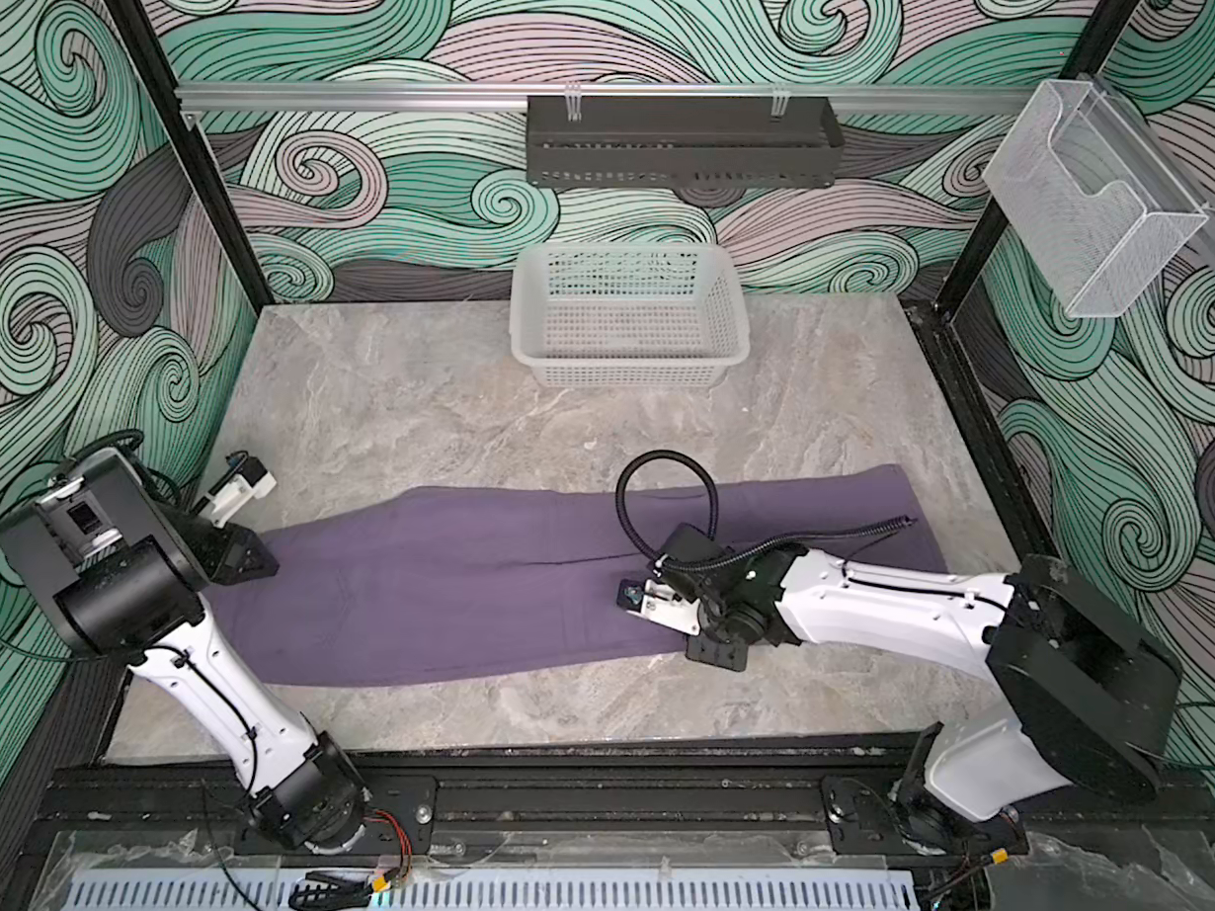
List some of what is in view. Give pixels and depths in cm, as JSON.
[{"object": "black base mounting rail", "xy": [94, 816], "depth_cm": 75.9}, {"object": "white perforated plastic basket", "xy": [580, 314], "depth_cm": 121.9}, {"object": "white slotted cable duct", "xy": [785, 902], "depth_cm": 70.4}]
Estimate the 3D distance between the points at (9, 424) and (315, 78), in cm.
55.1
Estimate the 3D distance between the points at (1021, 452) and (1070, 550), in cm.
15.8
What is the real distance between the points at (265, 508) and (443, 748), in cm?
40.3
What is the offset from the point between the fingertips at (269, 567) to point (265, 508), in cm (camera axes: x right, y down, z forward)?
-3.3, -6.3, 6.5
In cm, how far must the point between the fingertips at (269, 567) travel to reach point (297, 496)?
11.2
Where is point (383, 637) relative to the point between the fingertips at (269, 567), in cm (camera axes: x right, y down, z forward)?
16.0, 7.0, -5.2
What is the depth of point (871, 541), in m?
0.56
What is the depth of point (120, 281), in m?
0.90
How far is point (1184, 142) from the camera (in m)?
0.80
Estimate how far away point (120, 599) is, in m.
0.52
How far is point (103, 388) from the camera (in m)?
0.87
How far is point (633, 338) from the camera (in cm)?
119.1
